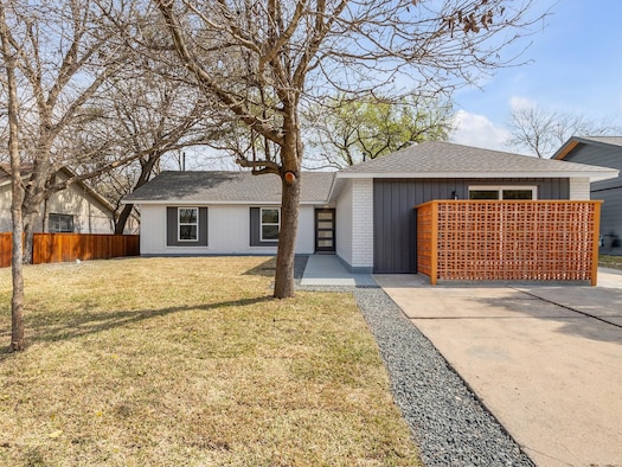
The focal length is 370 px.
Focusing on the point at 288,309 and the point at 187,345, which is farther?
the point at 288,309

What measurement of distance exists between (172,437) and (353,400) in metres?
1.21

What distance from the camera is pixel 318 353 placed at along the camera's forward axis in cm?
356

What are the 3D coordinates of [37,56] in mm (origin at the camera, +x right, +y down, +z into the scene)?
(-3123, -2022, 4319)

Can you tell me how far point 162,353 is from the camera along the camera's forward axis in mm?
3596

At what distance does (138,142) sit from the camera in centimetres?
1146

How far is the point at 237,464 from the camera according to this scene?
6.36 ft

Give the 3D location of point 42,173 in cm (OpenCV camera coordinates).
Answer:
(-908, -201, 1274)

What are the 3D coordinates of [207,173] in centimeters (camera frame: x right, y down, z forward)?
(-517, -300, 1872)

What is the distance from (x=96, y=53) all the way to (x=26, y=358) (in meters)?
3.50

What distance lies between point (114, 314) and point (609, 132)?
38127mm

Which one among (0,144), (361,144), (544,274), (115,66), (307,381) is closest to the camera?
(307,381)

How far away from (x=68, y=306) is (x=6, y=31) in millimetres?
3908

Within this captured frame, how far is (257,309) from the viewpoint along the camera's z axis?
535cm

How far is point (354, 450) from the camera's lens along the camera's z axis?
2.03 metres

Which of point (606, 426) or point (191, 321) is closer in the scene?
point (606, 426)

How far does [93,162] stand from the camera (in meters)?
14.9

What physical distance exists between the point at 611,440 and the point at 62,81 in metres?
6.55

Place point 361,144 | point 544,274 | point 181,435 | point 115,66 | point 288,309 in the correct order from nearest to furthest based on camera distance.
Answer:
point 181,435 < point 115,66 < point 288,309 < point 544,274 < point 361,144

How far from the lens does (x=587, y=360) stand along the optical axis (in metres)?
3.29

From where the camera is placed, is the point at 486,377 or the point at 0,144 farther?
the point at 0,144

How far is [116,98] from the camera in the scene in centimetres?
563

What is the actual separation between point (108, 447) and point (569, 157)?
71.5 ft
